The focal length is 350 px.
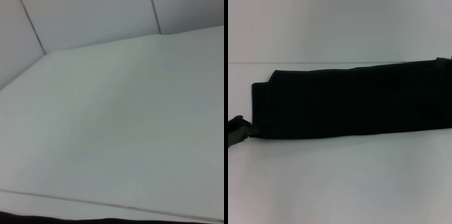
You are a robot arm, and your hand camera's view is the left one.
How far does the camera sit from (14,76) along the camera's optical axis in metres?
1.04

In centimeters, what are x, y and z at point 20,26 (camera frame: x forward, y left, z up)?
(104.7, 27.1, 25.2)

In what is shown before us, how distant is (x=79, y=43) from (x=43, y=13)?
5.28 inches

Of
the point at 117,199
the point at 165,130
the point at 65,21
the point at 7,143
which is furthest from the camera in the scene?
the point at 65,21

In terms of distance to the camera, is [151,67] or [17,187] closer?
[17,187]

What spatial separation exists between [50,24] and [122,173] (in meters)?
0.69

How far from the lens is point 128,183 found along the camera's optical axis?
1.534ft

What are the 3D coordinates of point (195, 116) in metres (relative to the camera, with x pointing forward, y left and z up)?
(0.551, -0.130, -0.007)

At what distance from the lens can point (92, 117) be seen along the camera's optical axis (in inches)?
26.06

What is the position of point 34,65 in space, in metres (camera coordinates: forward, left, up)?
(1.080, 0.238, 0.142)

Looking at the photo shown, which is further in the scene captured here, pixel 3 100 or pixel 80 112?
pixel 3 100

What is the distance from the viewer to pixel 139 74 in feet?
2.50

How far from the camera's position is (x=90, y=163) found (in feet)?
1.76

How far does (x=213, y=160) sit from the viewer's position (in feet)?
1.49

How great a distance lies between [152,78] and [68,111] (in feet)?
0.61

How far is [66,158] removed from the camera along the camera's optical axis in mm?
571

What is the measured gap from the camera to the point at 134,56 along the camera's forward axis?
2.841ft

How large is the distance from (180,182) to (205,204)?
4.9 cm

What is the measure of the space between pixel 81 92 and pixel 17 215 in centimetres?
35.5

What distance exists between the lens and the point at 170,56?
78.9cm

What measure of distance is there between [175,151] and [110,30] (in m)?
0.58

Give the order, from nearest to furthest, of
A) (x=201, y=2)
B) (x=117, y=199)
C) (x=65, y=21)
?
(x=117, y=199) → (x=201, y=2) → (x=65, y=21)

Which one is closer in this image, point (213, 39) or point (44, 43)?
point (213, 39)
